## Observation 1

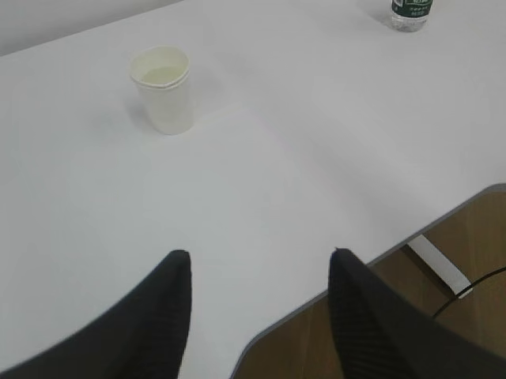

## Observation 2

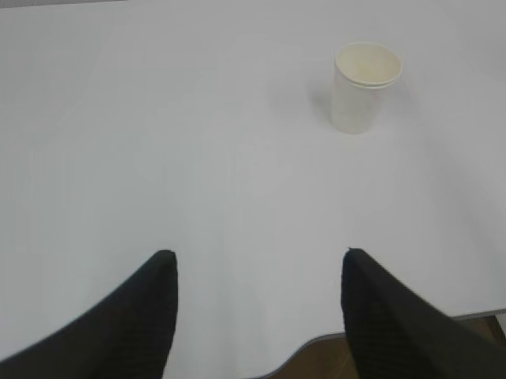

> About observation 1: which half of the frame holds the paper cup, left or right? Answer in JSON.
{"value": "left"}
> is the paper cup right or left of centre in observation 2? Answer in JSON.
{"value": "right"}
